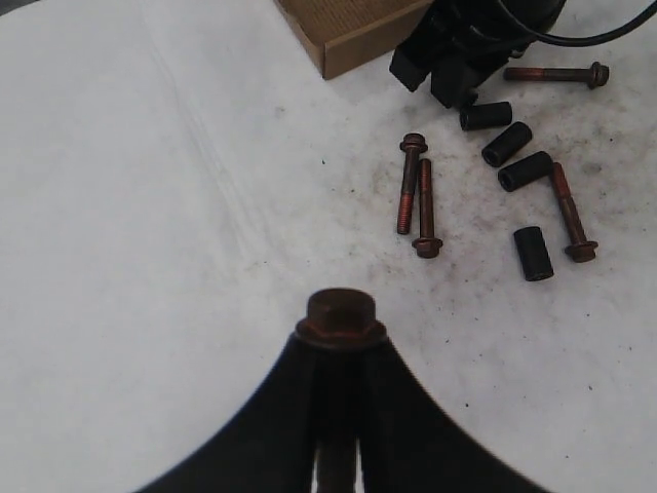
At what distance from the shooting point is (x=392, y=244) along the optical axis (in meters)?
0.35

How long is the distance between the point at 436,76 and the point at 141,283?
0.814 ft

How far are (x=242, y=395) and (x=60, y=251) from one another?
0.16 m

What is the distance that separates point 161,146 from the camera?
1.246ft

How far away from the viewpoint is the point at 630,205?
357 mm

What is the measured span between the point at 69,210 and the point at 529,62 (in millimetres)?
363

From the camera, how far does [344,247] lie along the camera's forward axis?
1.149 ft

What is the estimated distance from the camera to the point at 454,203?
0.36m

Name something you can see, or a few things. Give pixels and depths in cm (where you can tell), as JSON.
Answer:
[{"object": "white counter", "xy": [155, 205], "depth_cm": 36.4}, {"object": "bolt", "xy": [339, 313], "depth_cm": 10.6}, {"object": "plain tan cardboard box", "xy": [354, 25]}]

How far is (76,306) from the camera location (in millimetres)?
341

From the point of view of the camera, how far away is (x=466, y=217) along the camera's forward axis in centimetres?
35.6

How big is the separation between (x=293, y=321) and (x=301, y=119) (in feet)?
0.50

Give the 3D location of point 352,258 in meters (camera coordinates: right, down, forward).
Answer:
(0.016, 0.023, 0.347)

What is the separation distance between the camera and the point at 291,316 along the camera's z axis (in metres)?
0.34

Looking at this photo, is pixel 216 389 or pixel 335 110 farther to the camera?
pixel 335 110

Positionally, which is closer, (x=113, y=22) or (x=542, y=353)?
(x=542, y=353)

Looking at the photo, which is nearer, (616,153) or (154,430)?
(154,430)

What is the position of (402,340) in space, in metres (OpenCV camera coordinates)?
(0.048, 0.075, 0.328)
